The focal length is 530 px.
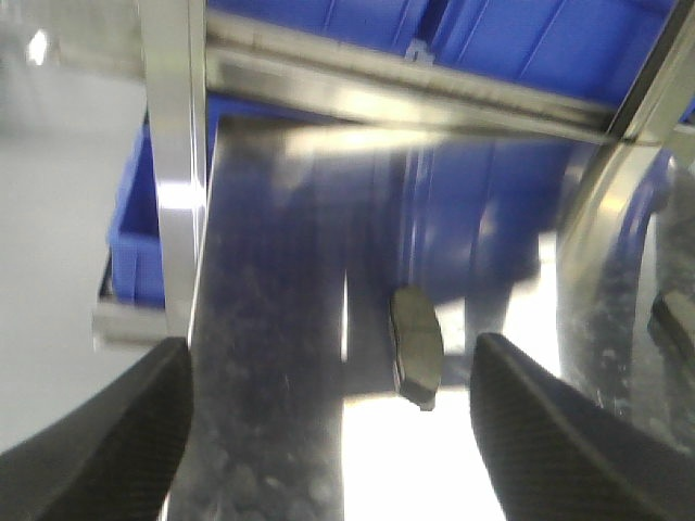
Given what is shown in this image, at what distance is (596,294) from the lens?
489mm

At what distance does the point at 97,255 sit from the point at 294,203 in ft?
3.345

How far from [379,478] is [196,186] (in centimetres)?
47.2

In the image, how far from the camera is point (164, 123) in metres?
0.628

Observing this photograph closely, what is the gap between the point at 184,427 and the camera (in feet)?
0.369

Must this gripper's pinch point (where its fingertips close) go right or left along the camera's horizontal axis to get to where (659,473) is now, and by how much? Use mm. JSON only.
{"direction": "right", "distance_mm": 41}

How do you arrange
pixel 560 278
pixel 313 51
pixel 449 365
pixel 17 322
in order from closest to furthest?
pixel 449 365 → pixel 560 278 → pixel 313 51 → pixel 17 322

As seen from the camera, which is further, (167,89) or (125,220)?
(125,220)

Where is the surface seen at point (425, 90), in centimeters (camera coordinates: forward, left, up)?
(70.6, -11.9, 19.3)

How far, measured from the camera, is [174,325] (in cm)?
89.0

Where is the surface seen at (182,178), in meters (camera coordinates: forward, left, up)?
(0.685, 0.193, 0.075)

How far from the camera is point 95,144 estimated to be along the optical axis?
5.662 ft

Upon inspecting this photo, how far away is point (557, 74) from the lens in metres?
0.772

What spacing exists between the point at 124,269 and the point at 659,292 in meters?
0.812

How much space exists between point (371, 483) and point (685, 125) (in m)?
0.772

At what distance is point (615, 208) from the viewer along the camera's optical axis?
61.1 cm

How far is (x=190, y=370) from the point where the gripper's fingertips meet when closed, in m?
0.033

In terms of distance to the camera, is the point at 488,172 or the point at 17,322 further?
the point at 17,322

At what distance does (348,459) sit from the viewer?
13.17 inches

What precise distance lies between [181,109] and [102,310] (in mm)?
542

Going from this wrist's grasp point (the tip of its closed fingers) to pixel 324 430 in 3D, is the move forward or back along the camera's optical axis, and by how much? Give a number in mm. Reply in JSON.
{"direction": "forward", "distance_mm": 226}

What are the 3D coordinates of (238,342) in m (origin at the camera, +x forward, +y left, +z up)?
(0.389, 0.070, -0.076)

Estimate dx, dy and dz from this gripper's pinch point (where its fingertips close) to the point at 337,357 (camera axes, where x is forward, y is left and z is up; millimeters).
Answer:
(270, -2, -58)

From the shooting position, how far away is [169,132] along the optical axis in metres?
0.638

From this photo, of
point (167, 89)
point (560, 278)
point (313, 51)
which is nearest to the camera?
point (560, 278)

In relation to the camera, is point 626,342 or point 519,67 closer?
point 626,342

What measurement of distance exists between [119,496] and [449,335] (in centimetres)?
36.4
